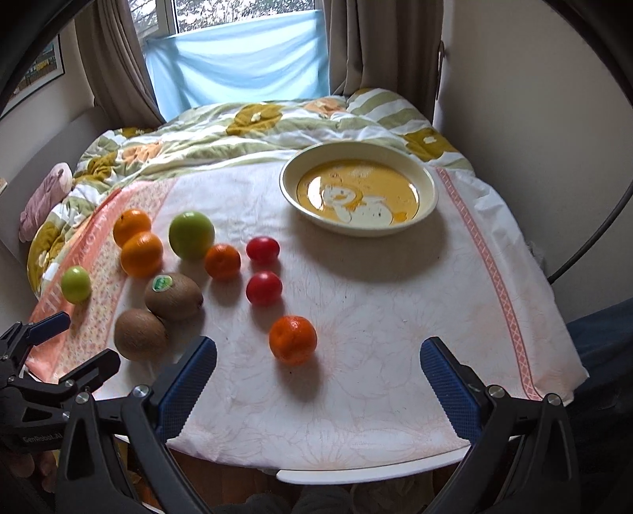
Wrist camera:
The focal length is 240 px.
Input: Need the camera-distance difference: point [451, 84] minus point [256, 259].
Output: 57.8 cm
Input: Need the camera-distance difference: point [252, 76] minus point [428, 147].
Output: 37.1 cm
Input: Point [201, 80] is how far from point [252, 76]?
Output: 33.6 cm
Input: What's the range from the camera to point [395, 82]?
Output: 94.3 cm
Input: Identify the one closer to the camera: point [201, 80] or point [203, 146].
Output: Point [203, 146]
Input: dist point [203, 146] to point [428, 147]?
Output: 81.6 cm
